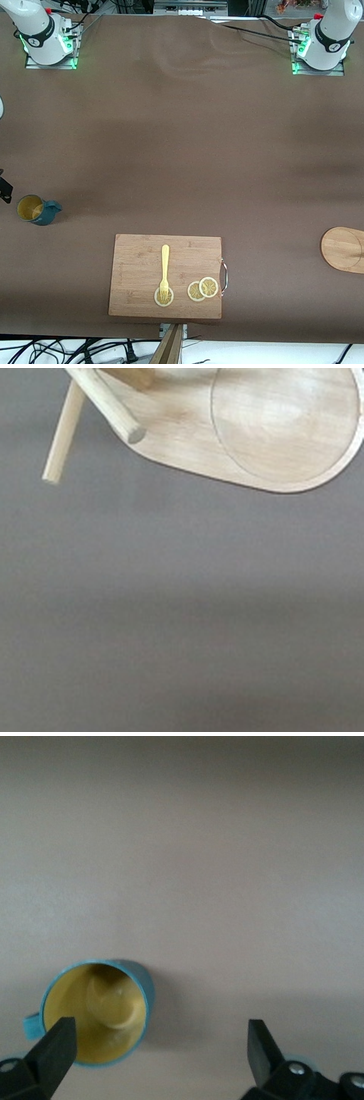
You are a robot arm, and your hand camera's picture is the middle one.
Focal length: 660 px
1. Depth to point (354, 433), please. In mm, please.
534mm, roughly.
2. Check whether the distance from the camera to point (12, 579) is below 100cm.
yes
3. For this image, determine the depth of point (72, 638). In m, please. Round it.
About 0.60m.
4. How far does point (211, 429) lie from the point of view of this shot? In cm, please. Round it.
Approximately 56cm.
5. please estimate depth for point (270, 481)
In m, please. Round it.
About 0.55m from the camera.
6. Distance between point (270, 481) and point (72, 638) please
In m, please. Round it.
Estimated: 0.22m.
